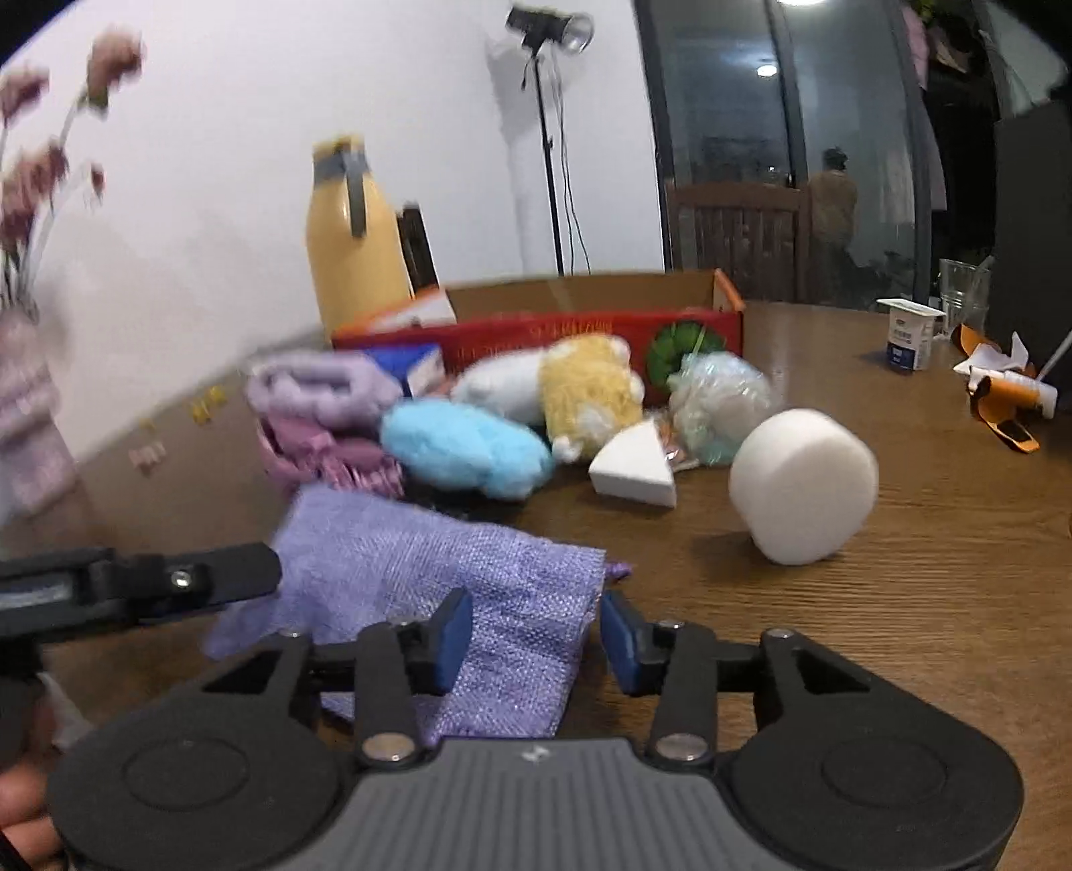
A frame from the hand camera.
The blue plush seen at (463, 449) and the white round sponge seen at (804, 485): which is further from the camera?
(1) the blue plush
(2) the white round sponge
(1) the blue plush
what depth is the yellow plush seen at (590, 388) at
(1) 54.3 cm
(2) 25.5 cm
(2) 25.5 cm
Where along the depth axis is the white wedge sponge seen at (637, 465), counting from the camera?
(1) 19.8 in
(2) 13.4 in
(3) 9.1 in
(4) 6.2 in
(3) 9.1 in
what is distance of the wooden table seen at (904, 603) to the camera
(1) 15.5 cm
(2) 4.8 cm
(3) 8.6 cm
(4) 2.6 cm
(1) 15.5 cm
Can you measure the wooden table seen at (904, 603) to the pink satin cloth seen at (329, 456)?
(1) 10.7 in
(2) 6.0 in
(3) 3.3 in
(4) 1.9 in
(1) 10.7 in
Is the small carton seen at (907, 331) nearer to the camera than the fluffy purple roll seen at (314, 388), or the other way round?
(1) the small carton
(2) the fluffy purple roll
(2) the fluffy purple roll
